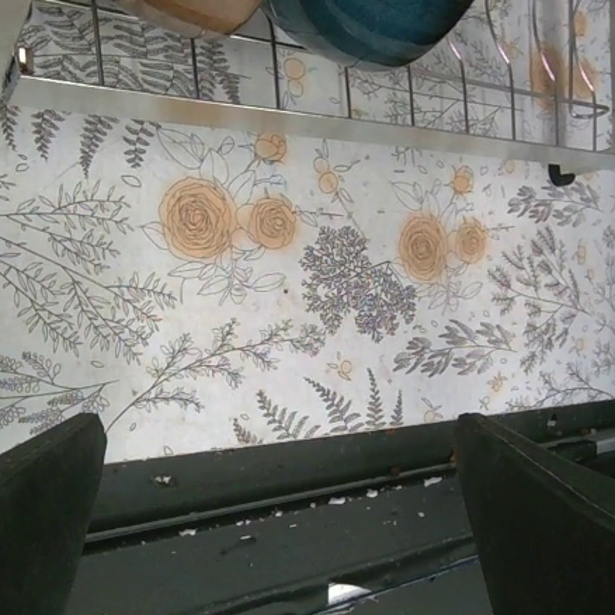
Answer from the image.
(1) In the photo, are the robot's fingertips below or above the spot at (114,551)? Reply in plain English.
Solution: The robot's fingertips appear above the spot at (114,551) in the photo.
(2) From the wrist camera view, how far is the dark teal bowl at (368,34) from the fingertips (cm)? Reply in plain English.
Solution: Distance from the fingertips to the dark teal bowl: 14.7 centimeters.
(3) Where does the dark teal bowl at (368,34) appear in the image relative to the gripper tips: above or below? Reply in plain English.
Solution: In the image, the dark teal bowl at (368,34) is above the gripper tips.
